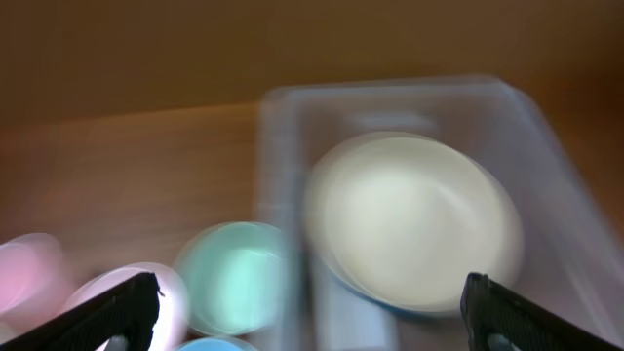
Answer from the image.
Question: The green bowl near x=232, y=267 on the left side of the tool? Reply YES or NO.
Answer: YES

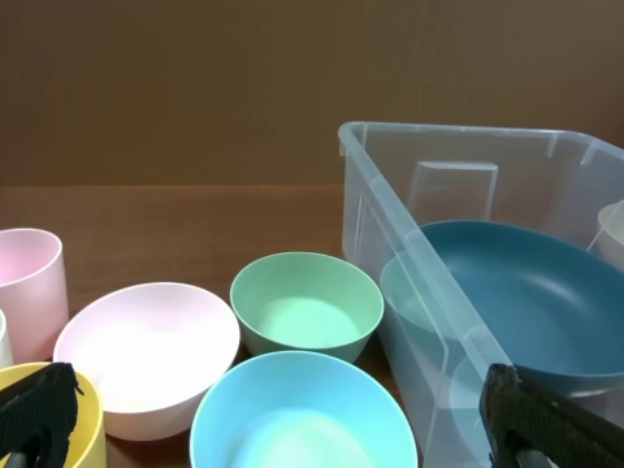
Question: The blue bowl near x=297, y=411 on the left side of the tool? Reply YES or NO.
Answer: NO

